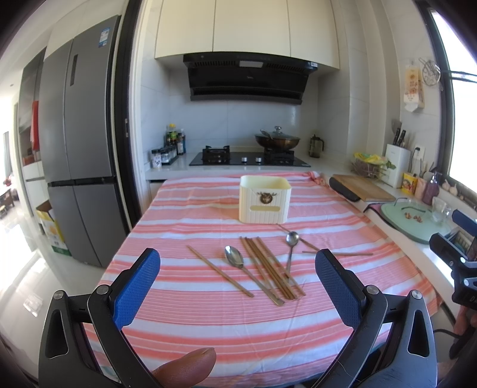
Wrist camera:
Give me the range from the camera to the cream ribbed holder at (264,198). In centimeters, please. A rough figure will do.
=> 55
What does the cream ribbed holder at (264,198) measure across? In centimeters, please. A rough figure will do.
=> 15
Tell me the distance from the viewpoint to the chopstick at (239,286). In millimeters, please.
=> 354
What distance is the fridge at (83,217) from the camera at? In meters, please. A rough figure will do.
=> 0.97
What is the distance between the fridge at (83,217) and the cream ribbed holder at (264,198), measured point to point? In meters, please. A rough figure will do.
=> 1.26
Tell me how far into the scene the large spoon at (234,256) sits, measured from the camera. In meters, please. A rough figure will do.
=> 0.42
